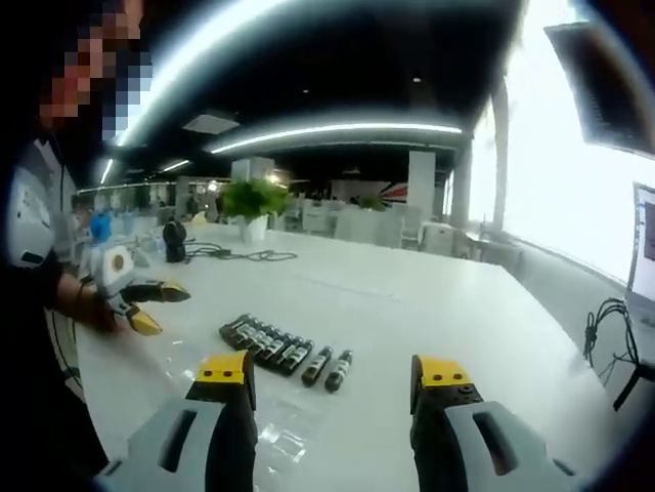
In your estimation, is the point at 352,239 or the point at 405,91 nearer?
the point at 352,239

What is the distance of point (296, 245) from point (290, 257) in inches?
7.99

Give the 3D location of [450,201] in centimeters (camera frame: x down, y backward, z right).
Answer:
(-114.3, -437.2, 253.1)

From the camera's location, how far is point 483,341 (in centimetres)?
30.1

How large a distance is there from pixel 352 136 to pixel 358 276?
14.502ft

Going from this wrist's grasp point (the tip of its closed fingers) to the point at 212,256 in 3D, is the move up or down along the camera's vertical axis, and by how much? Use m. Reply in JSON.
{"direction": "up", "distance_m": 0.037}

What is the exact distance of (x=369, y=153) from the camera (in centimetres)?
496.4

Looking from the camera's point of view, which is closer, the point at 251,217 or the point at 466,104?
the point at 251,217

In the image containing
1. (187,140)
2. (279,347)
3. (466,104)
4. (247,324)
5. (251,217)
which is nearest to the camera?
(279,347)

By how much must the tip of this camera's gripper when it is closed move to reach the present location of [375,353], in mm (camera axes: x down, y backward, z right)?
(96, -169, 42)

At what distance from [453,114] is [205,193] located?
19.273ft

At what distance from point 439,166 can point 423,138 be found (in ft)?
3.09

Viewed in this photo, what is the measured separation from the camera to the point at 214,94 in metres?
2.48

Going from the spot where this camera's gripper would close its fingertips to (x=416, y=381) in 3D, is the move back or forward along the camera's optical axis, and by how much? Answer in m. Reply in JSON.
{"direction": "back", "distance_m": 0.044}

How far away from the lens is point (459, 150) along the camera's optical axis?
157.51 inches

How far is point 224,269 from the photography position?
1.960 ft

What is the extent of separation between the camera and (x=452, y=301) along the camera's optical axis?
18.54 inches

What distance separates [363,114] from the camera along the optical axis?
343.3cm

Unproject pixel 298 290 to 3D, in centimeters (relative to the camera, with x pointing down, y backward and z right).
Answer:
(9.3, -50.8, -9.7)

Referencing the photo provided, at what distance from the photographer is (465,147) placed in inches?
151.12

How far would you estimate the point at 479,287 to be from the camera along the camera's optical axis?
22.40 inches

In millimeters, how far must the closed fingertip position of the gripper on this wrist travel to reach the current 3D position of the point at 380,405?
142

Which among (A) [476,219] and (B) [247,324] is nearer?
(B) [247,324]

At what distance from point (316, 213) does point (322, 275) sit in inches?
166.95

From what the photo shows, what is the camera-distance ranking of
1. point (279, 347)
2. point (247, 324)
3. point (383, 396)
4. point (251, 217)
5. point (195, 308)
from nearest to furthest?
point (383, 396) < point (279, 347) < point (247, 324) < point (195, 308) < point (251, 217)

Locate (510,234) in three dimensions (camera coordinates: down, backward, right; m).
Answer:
(-0.164, -1.553, 1.588)

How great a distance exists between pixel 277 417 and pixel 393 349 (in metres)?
0.20
